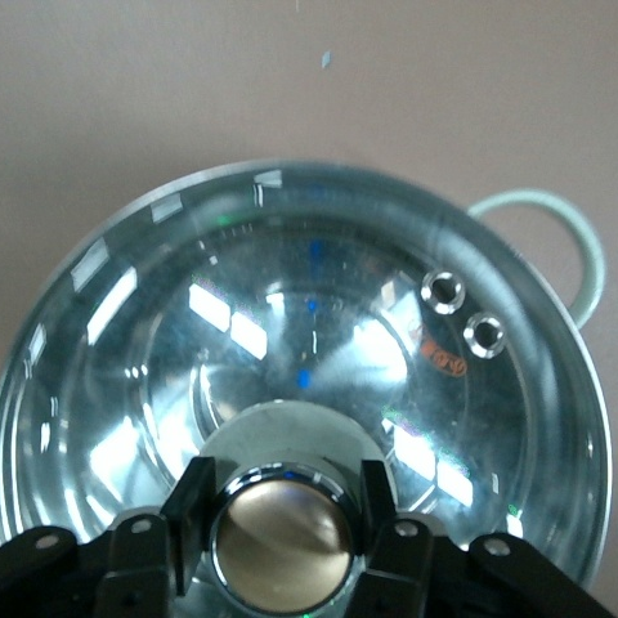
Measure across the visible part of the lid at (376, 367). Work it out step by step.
True size ≈ 23.2 cm
Edge pixels: (16, 343), (597, 383)
Apparent size = √((597 - 16)² + (383 - 343)²) = 582 px
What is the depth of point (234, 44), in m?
0.30
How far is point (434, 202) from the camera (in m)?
0.20
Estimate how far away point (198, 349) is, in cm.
28.3
